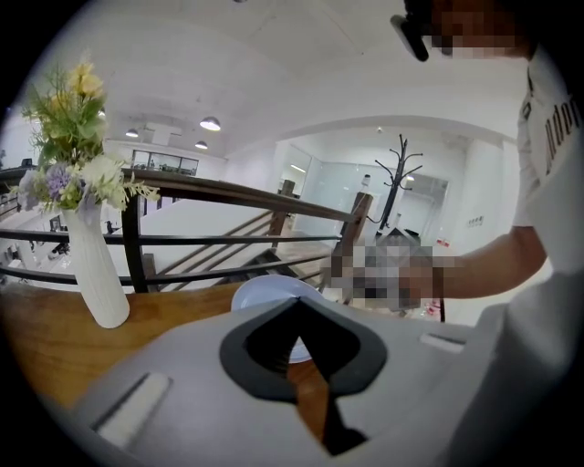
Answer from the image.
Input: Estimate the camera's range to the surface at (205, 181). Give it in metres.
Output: Approximately 0.42 metres.
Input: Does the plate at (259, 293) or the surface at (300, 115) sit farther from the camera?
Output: The surface at (300, 115).
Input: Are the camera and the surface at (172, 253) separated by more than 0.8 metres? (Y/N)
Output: Y.
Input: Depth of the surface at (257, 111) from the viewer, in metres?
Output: Approximately 2.98 metres.
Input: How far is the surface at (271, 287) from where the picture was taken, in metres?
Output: Approximately 0.40 metres.
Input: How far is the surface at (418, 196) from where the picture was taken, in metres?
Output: Approximately 3.74 metres.
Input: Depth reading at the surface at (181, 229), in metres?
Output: Approximately 1.55 metres.
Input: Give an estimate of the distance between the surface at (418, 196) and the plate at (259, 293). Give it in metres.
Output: Approximately 5.70 metres.
